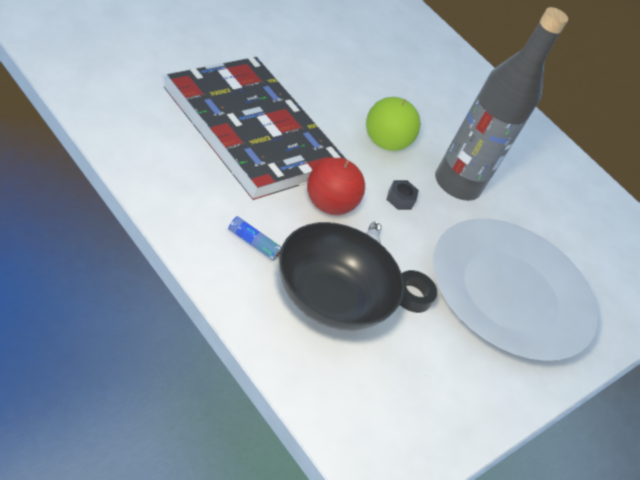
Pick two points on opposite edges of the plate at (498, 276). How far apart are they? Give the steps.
Actual size: about 23.8 cm
Endpoints: (442, 234), (588, 344)
Apparent size = sqrt((588 - 442)^2 + (344 - 234)^2) = 183 px
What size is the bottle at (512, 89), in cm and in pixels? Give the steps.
Actual size: about 30.3 cm
Endpoints: (449, 193), (561, 11)
Apparent size = sqrt((561 - 449)^2 + (193 - 11)^2) = 214 px
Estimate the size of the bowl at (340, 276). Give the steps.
Actual size: about 15.4 cm
Endpoints: (294, 230), (384, 320)
Apparent size = sqrt((384 - 294)^2 + (320 - 230)^2) = 127 px
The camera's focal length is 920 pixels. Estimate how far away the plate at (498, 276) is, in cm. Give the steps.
Depth = focal length * actual size / apparent size = 920 * 23.8 / 183 = 119.7 cm
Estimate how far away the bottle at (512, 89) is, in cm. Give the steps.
Depth = focal length * actual size / apparent size = 920 * 30.3 / 214 = 130.3 cm
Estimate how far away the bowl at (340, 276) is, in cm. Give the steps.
Depth = focal length * actual size / apparent size = 920 * 15.4 / 127 = 111.6 cm
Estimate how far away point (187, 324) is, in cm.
220.2
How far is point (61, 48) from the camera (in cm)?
128.5
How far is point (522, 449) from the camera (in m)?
2.27
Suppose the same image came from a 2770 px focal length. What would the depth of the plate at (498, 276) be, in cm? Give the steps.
Depth = focal length * actual size / apparent size = 2770 * 23.8 / 183 = 360.3 cm
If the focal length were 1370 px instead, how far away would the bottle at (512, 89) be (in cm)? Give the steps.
Depth = focal length * actual size / apparent size = 1370 * 30.3 / 214 = 194.0 cm
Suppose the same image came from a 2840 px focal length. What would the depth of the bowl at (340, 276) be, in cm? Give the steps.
Depth = focal length * actual size / apparent size = 2840 * 15.4 / 127 = 344.4 cm
